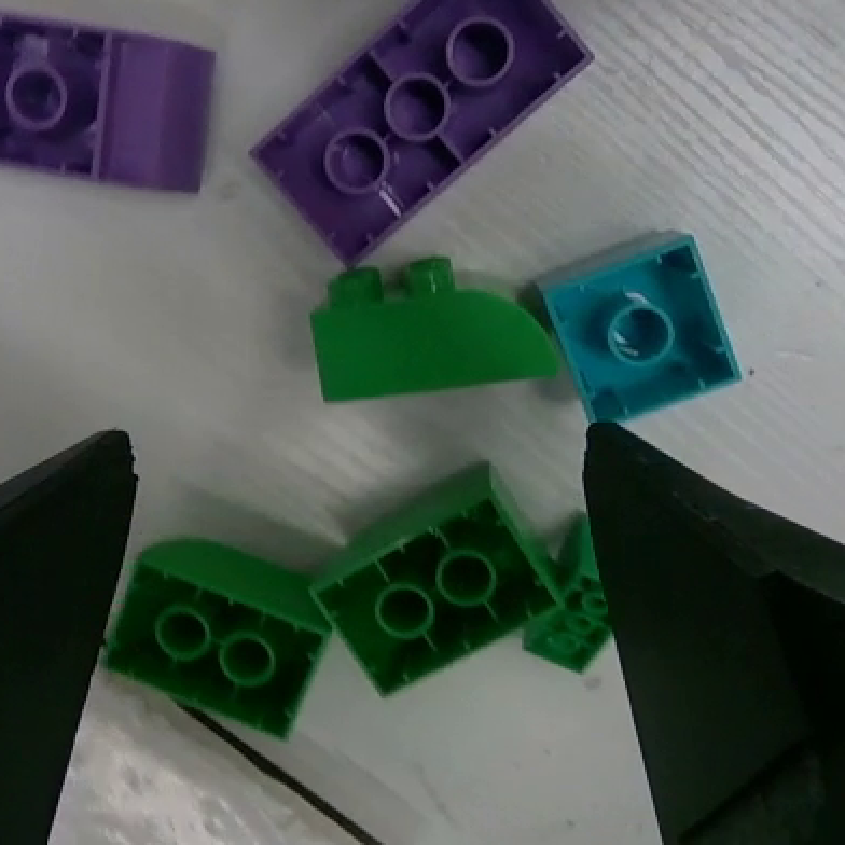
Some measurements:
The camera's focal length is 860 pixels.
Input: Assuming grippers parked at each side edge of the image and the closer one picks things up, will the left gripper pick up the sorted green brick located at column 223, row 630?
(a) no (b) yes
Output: b
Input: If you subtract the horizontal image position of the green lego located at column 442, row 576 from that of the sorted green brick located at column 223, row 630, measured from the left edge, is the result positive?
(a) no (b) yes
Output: a
